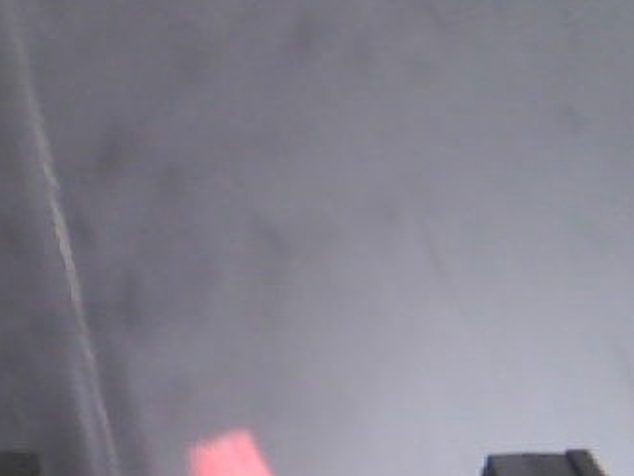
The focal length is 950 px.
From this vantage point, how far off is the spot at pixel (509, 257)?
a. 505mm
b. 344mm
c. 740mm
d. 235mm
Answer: d. 235mm
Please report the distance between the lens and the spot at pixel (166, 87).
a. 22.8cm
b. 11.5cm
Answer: a. 22.8cm
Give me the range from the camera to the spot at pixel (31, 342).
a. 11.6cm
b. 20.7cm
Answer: b. 20.7cm
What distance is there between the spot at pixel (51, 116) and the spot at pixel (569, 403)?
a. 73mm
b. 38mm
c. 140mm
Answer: c. 140mm
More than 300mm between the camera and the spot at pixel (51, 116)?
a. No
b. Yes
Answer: a. No
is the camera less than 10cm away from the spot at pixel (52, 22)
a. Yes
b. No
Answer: b. No
